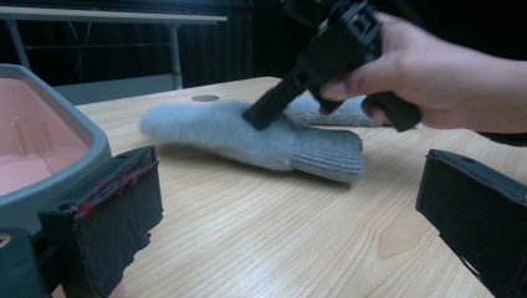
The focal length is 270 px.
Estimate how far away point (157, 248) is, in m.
0.171
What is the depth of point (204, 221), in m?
0.197
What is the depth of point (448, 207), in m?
0.080
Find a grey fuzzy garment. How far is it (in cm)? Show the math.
Location: (291, 145)
Edges: (152, 109), (362, 163)
Span in the image = √((362 − 152)² + (163 − 109)²) = 217 px
Actual span ≈ 20.7 cm
Distance from the camera = focal length × actual span ÷ span in the image = 270 × 20.7 ÷ 217 = 25.8 cm
